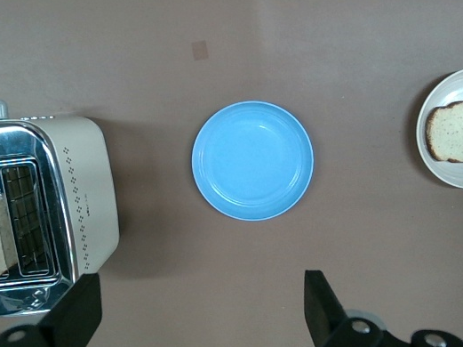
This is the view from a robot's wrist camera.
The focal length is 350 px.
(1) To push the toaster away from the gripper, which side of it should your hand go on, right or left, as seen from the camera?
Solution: Right.
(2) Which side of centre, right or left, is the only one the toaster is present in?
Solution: Left.
